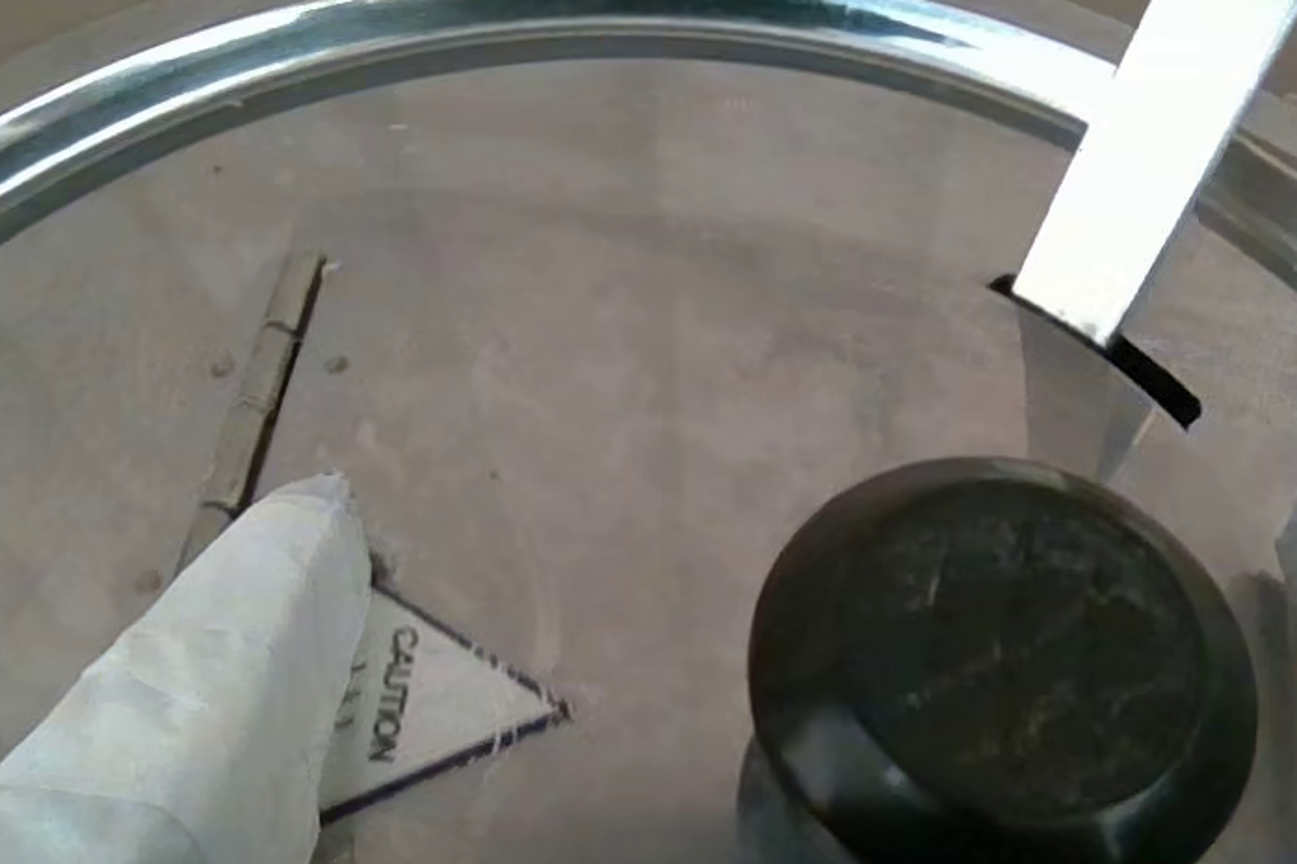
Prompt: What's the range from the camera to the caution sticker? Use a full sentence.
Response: In camera coordinates, the caution sticker has a depth of 12.3 cm.

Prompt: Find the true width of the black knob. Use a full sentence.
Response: For the black knob, the width is 4.4 cm.

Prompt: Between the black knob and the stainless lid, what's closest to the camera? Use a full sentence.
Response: Between the black knob and the stainless lid, the lens is nearest to the black knob.

